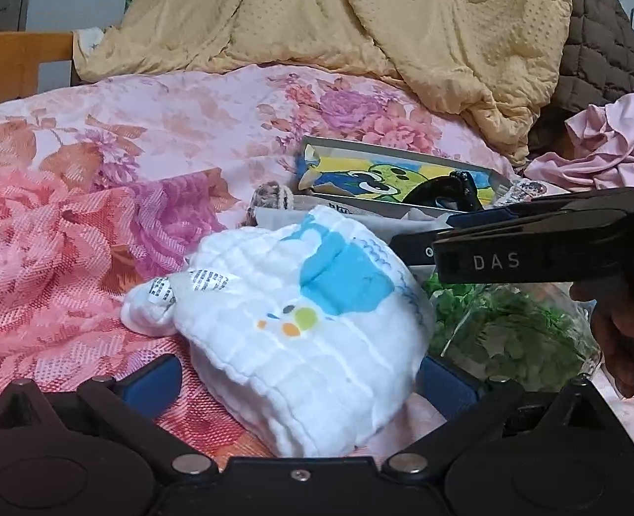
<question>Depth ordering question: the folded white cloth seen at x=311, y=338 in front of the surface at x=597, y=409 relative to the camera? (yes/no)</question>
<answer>no</answer>
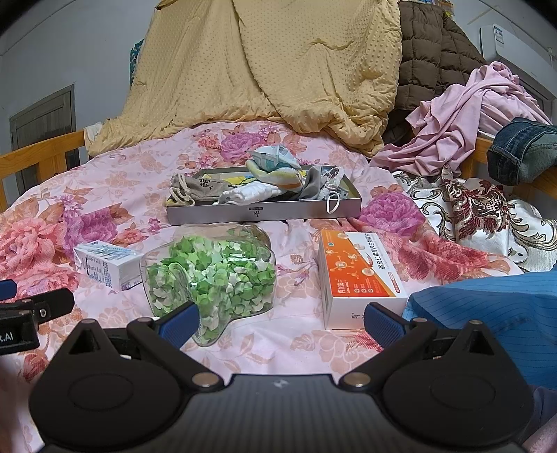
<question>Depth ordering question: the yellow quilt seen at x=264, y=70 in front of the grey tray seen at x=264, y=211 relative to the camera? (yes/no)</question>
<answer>no</answer>
